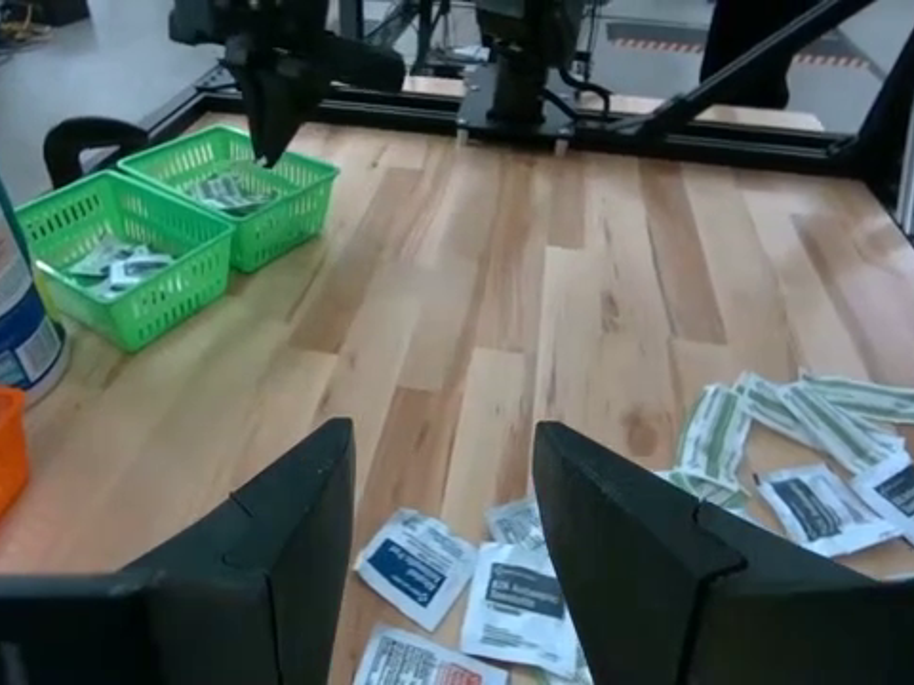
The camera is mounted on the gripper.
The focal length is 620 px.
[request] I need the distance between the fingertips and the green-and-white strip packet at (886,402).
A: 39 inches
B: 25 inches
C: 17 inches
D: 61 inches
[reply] C
